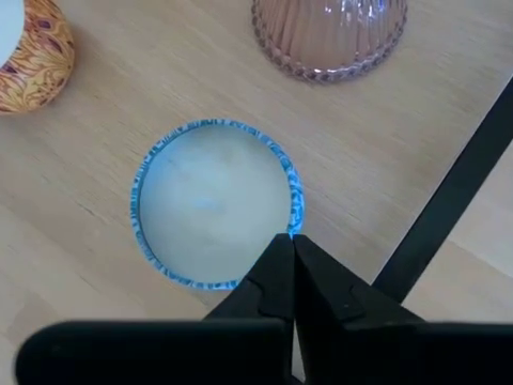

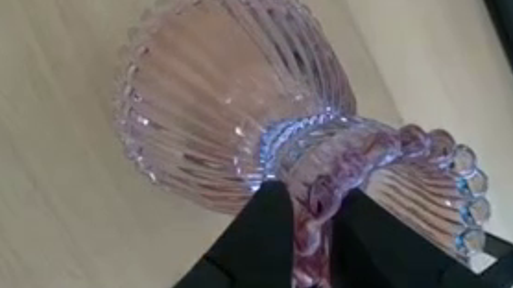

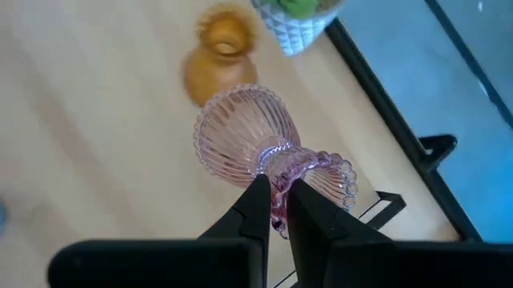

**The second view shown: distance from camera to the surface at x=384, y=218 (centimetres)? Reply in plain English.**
Measured from the camera, the surface at x=384, y=218 is 9.0 centimetres away.

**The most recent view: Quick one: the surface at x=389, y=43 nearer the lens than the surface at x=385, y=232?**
no

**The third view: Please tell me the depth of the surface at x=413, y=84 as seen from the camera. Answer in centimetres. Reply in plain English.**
Looking through the camera, the surface at x=413, y=84 is about 142.2 centimetres away.

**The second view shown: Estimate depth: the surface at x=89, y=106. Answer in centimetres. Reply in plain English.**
The camera sees the surface at x=89, y=106 at a depth of 18.0 centimetres.

